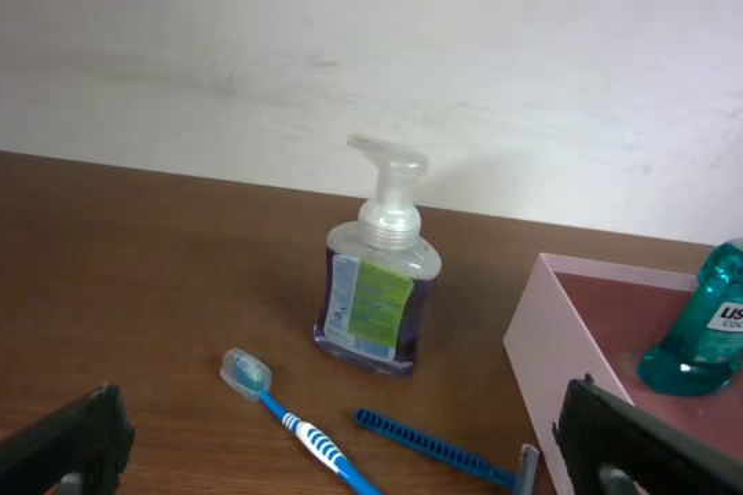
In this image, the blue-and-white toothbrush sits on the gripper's left.
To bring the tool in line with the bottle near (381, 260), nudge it right.
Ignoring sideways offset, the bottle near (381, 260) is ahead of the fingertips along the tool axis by 188 millimeters.
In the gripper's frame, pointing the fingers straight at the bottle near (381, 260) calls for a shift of 22 millimeters to the right and 63 millimeters down.
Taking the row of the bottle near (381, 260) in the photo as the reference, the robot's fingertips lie below it.
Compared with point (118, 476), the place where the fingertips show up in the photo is higher.
